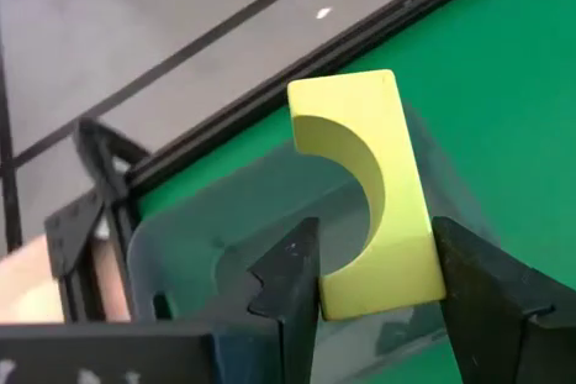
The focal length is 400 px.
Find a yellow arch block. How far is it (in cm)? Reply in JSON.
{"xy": [347, 110], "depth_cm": 10.4}
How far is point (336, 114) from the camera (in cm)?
10.3
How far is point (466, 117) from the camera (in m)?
0.31
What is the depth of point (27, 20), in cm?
185.3
